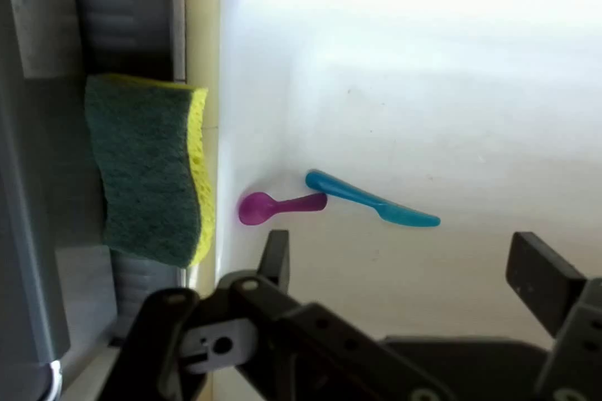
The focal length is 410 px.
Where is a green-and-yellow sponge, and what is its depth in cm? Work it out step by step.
Location: (144, 172)
Edge pixels: (144, 78), (156, 261)
Apparent size = sqrt((156 - 144)^2 + (261 - 78)^2) = 183 px
Physical size: about 11.4 cm
Depth = focal length * physical size / apparent size = 410 * 11.4 / 183 = 25.5 cm
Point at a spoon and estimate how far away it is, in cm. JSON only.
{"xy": [288, 206], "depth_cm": 44.4}
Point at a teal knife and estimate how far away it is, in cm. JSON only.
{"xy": [372, 200], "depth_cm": 49.9}
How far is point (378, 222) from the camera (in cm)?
50.9
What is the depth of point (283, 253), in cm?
13.7
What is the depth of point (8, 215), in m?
0.208
